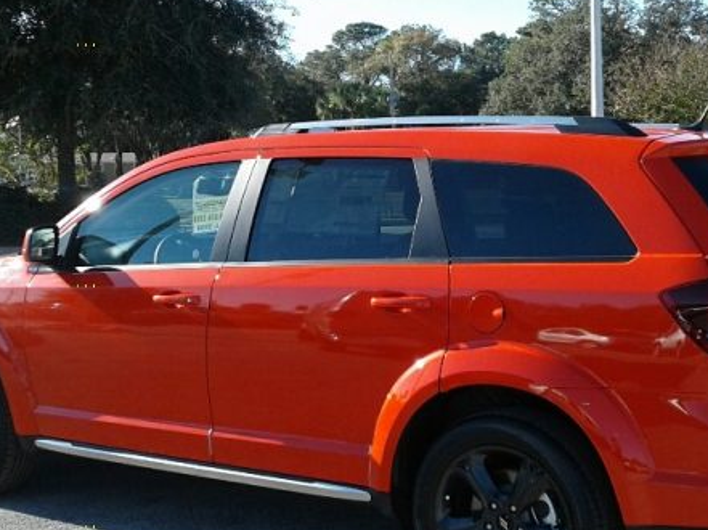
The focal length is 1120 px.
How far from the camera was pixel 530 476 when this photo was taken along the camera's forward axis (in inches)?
156

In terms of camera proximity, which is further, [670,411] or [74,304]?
[74,304]

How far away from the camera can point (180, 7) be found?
2127 cm

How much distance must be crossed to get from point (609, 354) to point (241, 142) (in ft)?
6.44

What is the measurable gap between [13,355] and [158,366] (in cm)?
92

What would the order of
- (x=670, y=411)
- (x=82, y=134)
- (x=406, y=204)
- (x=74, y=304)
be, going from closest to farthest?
(x=670, y=411) < (x=406, y=204) < (x=74, y=304) < (x=82, y=134)

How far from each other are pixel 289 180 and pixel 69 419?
61.2 inches

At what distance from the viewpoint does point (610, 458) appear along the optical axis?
377 centimetres

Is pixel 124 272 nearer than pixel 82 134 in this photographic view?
Yes

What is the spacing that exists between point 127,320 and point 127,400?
36 centimetres

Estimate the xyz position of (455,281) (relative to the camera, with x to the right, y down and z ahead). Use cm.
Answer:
(37, 6, 412)

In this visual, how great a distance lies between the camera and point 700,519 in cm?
370

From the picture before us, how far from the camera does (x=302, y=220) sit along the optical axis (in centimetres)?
465

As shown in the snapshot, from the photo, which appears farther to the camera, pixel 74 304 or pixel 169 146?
pixel 169 146

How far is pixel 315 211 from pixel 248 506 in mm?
1697

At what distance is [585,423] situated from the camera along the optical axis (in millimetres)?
3802

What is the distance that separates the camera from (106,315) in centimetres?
507

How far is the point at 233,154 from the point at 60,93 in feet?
58.8

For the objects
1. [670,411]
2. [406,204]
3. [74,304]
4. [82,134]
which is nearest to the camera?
[670,411]

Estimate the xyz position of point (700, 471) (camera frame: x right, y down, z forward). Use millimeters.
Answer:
(1139, 676, 3680)

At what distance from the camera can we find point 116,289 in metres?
5.04

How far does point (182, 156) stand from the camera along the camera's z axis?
5.10m

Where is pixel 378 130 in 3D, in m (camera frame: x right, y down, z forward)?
(0.10, -0.56, 4.63)
